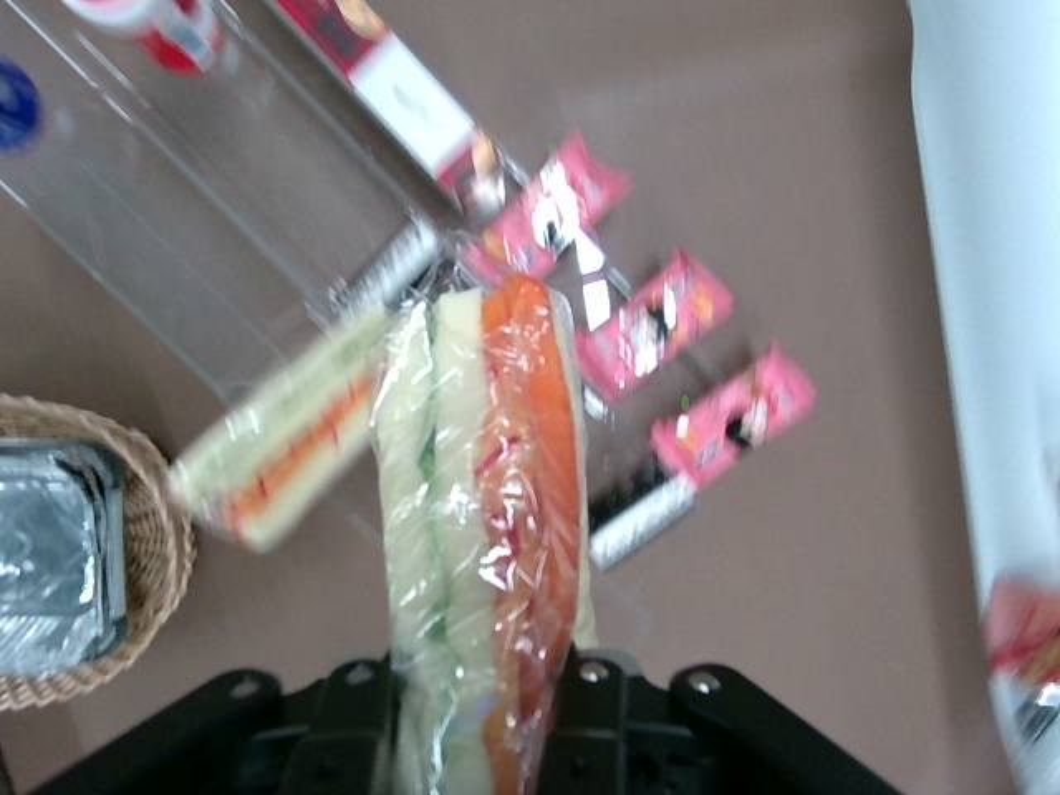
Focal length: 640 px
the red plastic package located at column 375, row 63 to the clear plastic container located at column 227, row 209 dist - 18.0 centimetres
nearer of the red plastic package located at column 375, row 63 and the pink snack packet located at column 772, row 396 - The red plastic package
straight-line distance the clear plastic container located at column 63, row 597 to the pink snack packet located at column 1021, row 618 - 75.6 centimetres
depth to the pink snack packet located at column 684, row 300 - 46.1 centimetres
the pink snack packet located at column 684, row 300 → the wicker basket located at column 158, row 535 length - 43.7 centimetres
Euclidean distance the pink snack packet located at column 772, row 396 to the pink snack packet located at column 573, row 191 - 20.9 centimetres
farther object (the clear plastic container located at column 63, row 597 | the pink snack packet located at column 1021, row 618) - The pink snack packet
